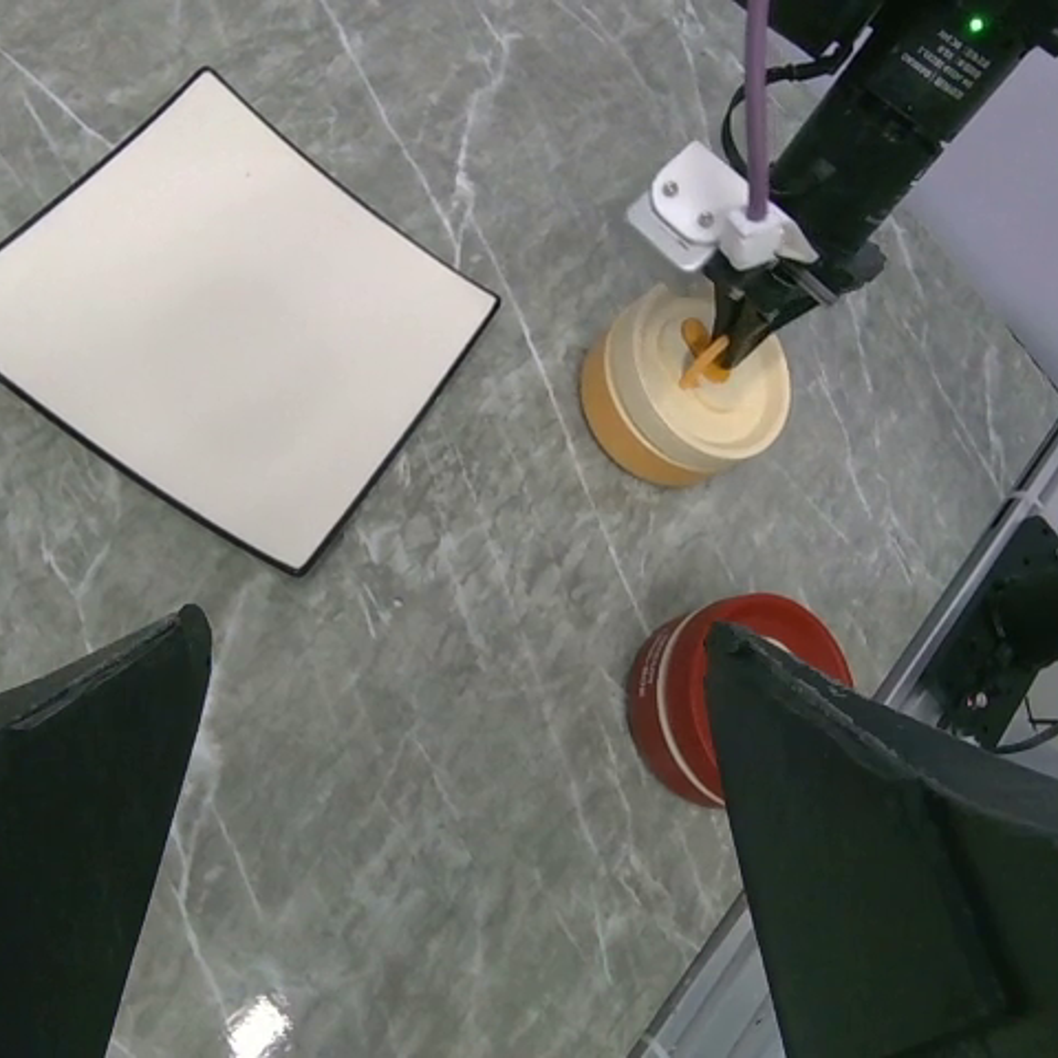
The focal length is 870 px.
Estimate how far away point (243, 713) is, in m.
0.42
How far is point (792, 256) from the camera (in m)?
0.37
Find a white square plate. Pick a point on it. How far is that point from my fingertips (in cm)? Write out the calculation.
Where the fingertips would meet: at (454, 637), depth ≈ 14.9 cm
White square plate: at (206, 309), depth ≈ 45.4 cm
Ahead = object depth - fingertip depth = 45.4 - 14.9 = 30.5 cm
Right of the fingertips ≈ -14.3 cm
Down from the fingertips ≈ -13.6 cm
Total distance = √(ahead² + right² + down²) = √(30.5² + (-14.3)² + (-13.6)²) = 36.3 cm
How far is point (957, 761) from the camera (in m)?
0.09
